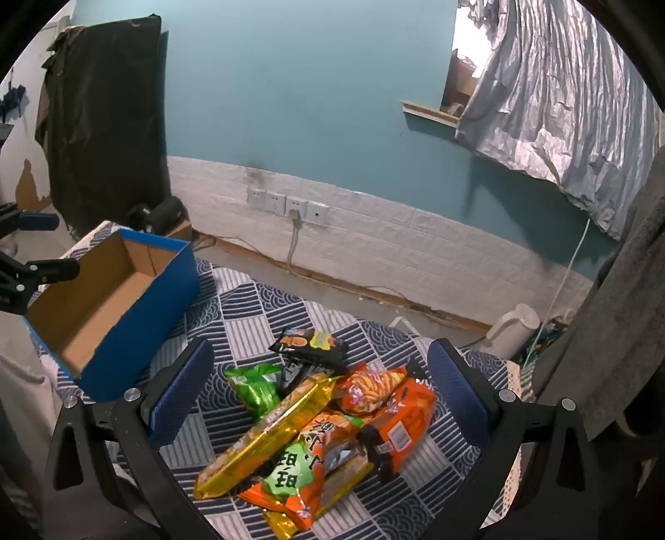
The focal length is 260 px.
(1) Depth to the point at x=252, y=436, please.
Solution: 23.3 centimetres
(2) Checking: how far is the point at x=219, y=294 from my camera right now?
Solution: 46.1 centimetres
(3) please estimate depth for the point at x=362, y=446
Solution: 25.2 centimetres
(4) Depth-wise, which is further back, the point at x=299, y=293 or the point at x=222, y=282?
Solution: the point at x=299, y=293
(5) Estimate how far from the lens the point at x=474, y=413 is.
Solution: 6.5 centimetres
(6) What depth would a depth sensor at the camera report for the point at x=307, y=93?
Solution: 67.1 centimetres
